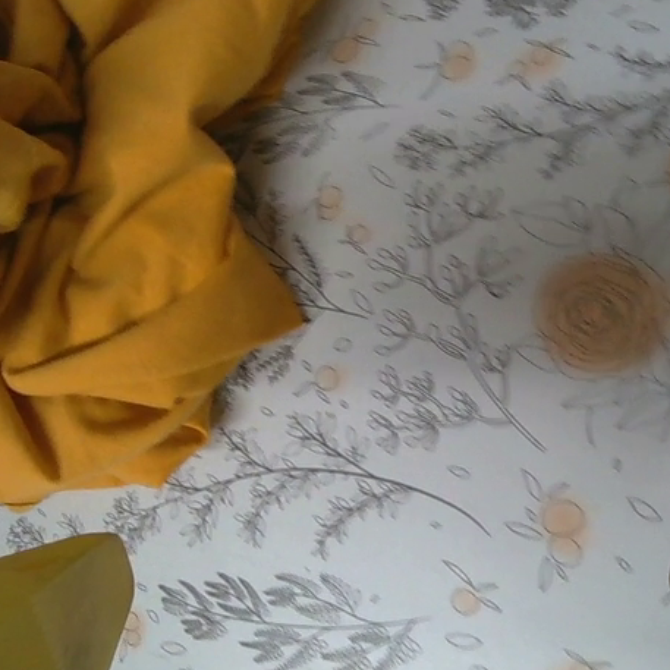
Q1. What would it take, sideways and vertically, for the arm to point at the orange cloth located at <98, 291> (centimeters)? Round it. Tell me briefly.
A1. Move 10cm to the left and 0cm up to align with the orange cloth located at <98, 291>.

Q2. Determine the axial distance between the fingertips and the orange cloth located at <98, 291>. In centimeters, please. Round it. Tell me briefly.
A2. 11cm in the pointing direction.

